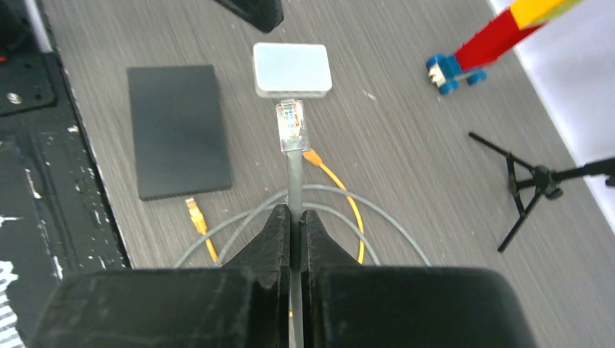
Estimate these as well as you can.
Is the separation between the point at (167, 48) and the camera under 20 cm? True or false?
False.
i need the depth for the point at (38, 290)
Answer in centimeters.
Approximately 31.4 cm.
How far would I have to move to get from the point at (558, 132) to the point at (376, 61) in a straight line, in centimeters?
Approximately 36.2 cm.
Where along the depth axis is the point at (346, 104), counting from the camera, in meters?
Approximately 0.459 m.
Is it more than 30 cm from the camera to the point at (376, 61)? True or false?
True.
